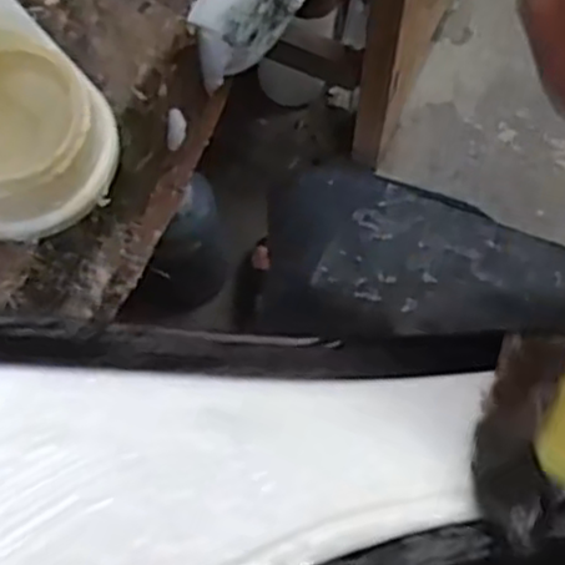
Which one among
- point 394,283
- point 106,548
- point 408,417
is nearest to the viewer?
point 106,548

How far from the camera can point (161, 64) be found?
1.378ft

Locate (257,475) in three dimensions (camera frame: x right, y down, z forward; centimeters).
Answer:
(-0.3, 2.3, 10.9)

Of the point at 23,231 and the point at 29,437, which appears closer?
the point at 29,437

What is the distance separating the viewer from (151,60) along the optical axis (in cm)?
41.7

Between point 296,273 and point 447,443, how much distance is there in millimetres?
502

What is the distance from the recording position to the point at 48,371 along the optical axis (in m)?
0.11

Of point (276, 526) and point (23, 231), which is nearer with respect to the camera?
point (276, 526)

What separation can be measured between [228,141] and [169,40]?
756 millimetres

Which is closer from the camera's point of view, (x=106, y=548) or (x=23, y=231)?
(x=106, y=548)

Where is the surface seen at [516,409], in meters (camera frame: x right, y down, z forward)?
(0.033, 0.018, 0.125)

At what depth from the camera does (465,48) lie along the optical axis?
1204 mm

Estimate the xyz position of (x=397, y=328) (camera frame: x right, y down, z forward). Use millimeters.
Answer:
(66, 26, 515)

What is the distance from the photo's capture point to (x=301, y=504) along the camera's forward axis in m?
0.11

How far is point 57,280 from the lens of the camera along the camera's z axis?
1.379 feet

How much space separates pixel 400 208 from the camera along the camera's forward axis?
58.4 cm

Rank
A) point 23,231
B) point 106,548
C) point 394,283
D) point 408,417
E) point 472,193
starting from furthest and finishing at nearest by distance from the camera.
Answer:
point 472,193, point 394,283, point 23,231, point 408,417, point 106,548

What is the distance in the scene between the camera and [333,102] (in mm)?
1158

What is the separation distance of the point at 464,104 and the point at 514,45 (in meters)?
0.12

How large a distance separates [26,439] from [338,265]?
1.597 feet

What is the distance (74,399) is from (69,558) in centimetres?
1.9

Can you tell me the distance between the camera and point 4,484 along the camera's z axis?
0.10m

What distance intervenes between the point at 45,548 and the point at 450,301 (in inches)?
17.45
